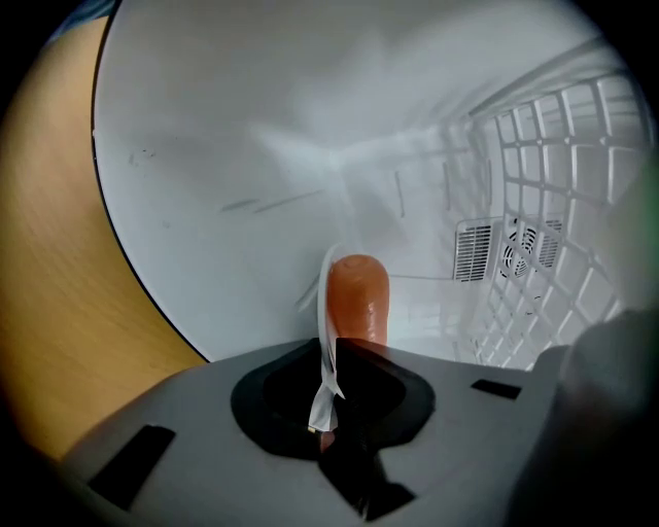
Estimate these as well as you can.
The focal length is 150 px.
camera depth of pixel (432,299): 0.228 m
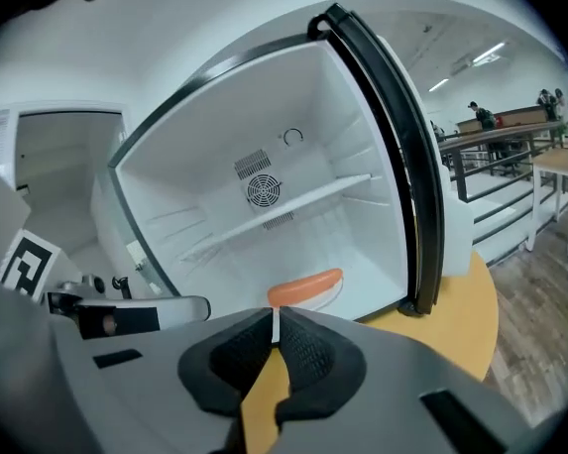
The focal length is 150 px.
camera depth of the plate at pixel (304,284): 0.299 m
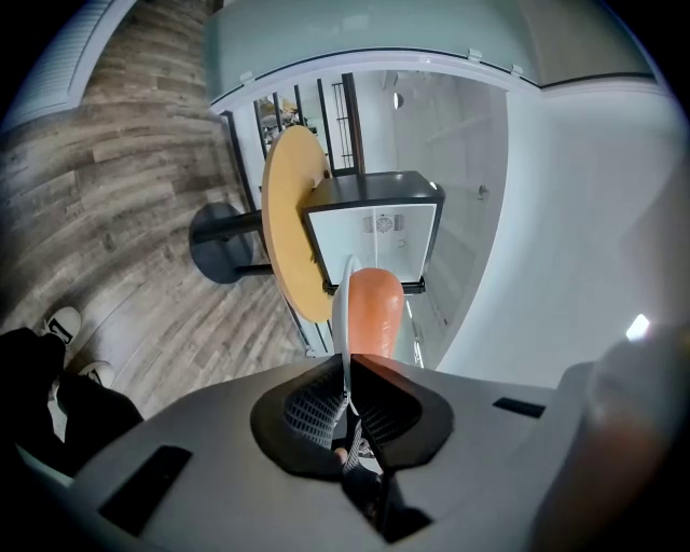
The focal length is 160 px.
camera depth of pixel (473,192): 2.185 m
